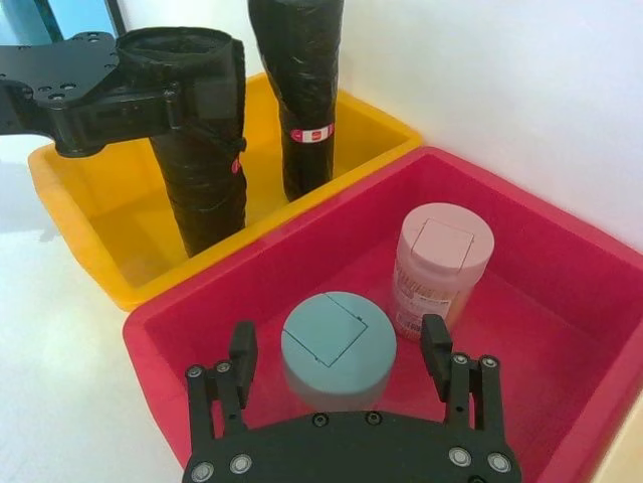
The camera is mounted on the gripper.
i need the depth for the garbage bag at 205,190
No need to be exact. 23 cm
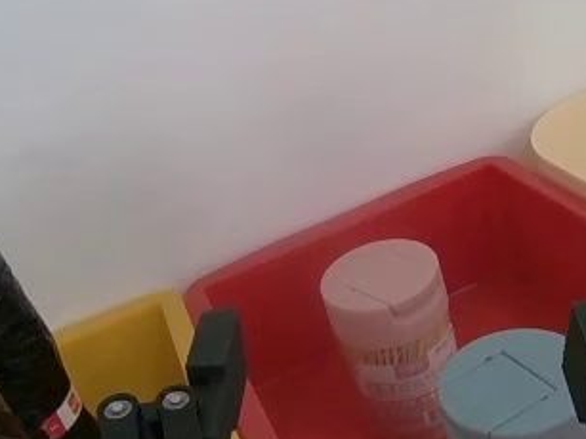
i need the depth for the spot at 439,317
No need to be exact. 29 cm
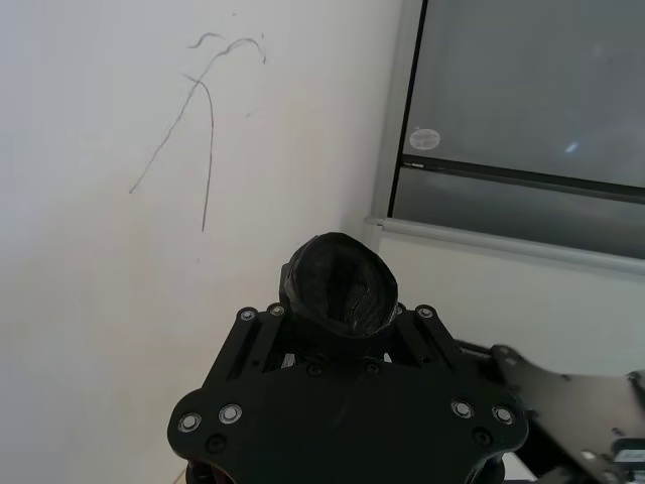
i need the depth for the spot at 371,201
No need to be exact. 117 cm
